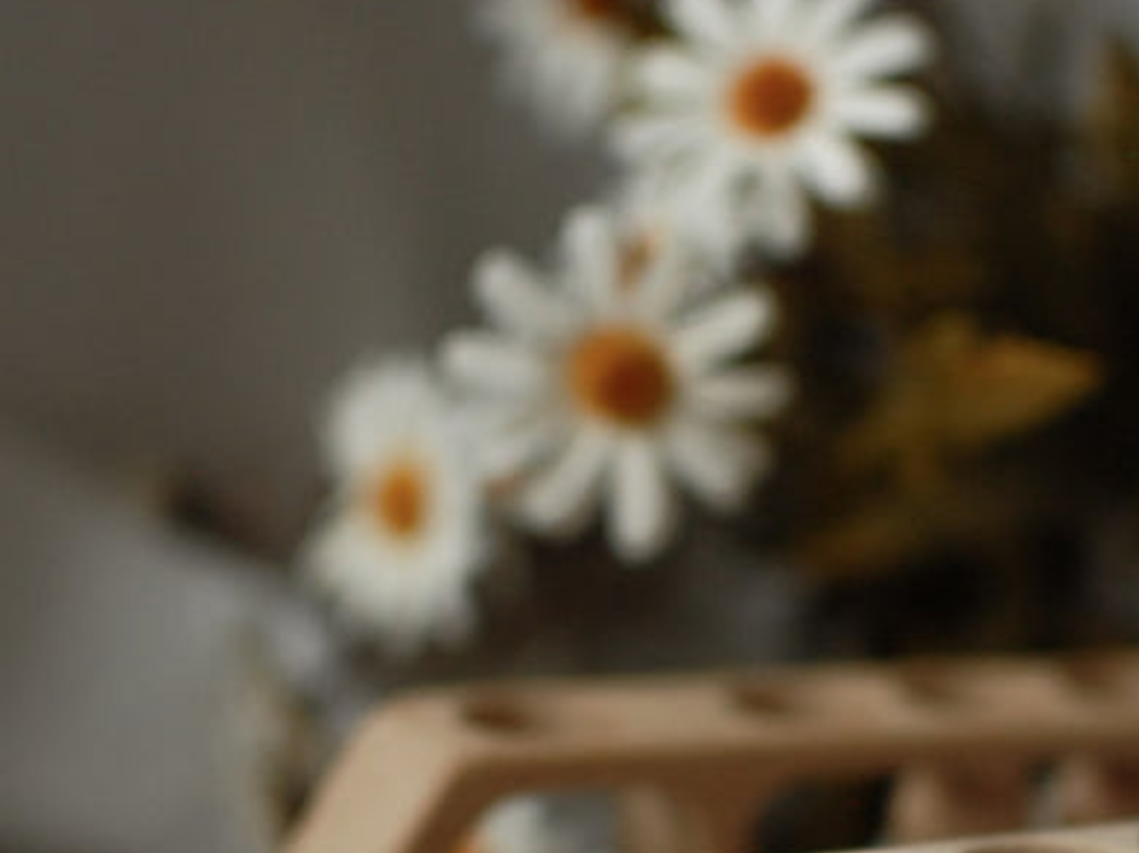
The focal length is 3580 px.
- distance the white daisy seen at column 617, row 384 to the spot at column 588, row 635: 13.8 cm
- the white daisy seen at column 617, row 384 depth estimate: 60.1 cm
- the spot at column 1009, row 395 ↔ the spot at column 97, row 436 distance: 23.3 cm
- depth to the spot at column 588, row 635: 73.3 cm
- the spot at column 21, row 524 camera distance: 70.7 cm
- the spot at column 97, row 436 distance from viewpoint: 75.2 cm
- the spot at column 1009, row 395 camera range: 60.7 cm
